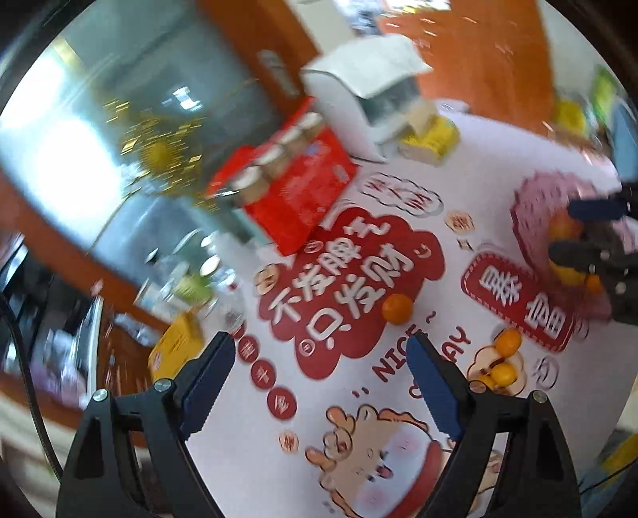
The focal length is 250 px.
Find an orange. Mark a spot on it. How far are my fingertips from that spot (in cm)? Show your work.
Where the fingertips would meet: pixel (316, 334), depth ≈ 13.1 cm
Orange: pixel (397, 306), depth ≈ 33.1 cm
Ahead = object depth - fingertip depth = 33.1 - 13.1 = 20.0 cm
Right of the fingertips ≈ 11.3 cm
Down from the fingertips ≈ 1.6 cm
Straight-line distance = sqrt(ahead^2 + right^2 + down^2) = sqrt(20.0^2 + 11.3^2 + 1.6^2) = 23.0 cm
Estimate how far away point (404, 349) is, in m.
0.326
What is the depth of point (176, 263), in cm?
49.7
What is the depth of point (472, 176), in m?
0.419
